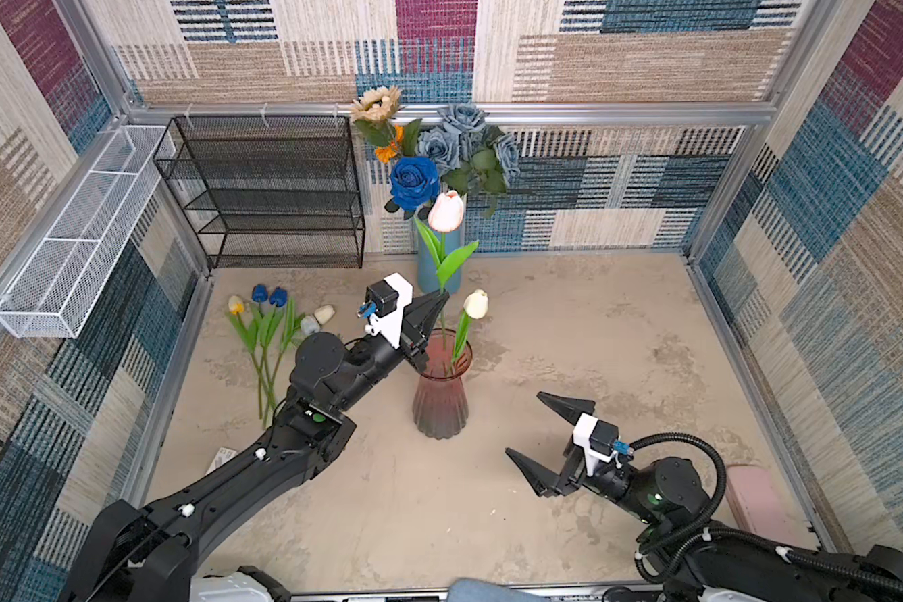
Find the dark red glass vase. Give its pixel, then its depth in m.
(440, 409), 0.999 m
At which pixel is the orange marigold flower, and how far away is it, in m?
(388, 154), 0.960 m
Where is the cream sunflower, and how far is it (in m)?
(372, 111), 0.868 m
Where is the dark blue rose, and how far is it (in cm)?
(415, 180), 71.7 cm
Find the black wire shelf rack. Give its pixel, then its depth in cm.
(256, 191), 112.8 cm
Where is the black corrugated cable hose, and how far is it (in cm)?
(817, 563), 49.9 cm
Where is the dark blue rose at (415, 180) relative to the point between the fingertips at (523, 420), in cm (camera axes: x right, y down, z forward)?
-15.3, -33.8, -1.0
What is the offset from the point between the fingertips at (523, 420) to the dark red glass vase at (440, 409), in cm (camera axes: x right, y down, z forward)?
-11.4, 3.9, 27.1
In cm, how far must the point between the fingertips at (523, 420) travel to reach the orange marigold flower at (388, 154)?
54.6
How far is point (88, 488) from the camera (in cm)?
83.7
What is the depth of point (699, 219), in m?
1.22
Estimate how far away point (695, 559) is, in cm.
60.6
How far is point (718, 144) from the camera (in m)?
1.07
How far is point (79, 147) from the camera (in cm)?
84.3
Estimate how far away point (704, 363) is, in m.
1.05
